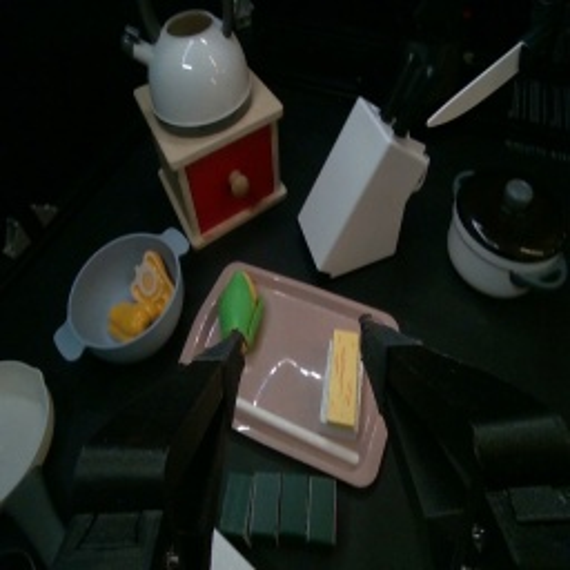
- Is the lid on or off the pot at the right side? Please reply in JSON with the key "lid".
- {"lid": "on"}
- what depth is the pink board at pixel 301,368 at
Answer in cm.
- Around 37.4 cm.
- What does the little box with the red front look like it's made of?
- Its frame and knob appear to be made of light-coloured wood.
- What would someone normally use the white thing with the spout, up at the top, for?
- Boiling and pouring water
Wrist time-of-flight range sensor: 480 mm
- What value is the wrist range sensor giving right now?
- 480 mm
